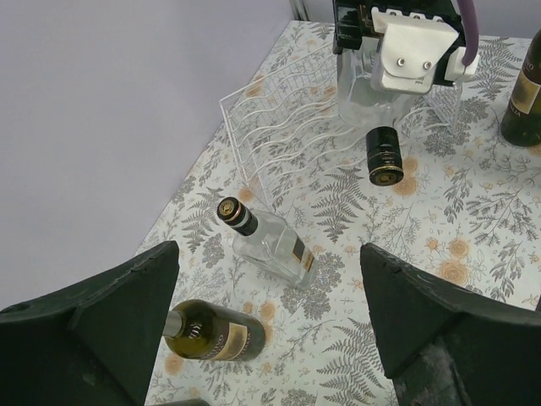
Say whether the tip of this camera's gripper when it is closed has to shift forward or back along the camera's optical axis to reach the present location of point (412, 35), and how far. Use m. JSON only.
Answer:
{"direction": "forward", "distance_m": 0.079}

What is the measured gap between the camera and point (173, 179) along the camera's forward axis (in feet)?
2.54

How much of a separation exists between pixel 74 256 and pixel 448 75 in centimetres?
67.6

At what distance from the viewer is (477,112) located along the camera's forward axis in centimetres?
60.0

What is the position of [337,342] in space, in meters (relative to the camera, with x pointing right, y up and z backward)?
(0.105, -0.219, -0.524)

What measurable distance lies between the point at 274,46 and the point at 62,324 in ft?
3.07

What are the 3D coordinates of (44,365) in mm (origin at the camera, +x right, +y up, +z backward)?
(-43, -31, -62)

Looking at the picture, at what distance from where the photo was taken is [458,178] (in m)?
0.56

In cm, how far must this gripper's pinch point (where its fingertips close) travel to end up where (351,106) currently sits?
23.2

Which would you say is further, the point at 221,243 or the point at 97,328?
the point at 221,243

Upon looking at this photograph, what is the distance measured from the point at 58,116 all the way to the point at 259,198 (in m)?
0.38

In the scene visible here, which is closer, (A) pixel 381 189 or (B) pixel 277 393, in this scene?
(B) pixel 277 393

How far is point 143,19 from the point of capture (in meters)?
0.58

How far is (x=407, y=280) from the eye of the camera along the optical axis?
0.10m

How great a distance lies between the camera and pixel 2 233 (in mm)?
516

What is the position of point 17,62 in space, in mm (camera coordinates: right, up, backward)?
(-355, 201, -455)

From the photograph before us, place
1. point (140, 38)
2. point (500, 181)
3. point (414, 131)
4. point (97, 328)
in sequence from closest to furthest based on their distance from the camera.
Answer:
point (97, 328)
point (500, 181)
point (140, 38)
point (414, 131)

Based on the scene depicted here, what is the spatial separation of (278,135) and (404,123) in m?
0.27

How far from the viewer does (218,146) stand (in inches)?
31.58

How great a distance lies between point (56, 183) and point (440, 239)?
0.65m

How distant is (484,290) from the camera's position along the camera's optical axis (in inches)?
18.97

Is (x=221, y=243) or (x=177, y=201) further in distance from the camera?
(x=177, y=201)

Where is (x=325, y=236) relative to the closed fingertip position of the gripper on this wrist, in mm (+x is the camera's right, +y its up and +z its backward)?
(102, -36, -458)

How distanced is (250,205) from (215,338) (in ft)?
1.08

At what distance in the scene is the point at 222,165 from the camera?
77.1 cm

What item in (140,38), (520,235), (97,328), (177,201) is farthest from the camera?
(177,201)

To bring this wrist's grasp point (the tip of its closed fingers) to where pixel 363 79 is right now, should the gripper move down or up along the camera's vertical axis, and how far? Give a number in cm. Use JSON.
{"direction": "up", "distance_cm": 13.9}
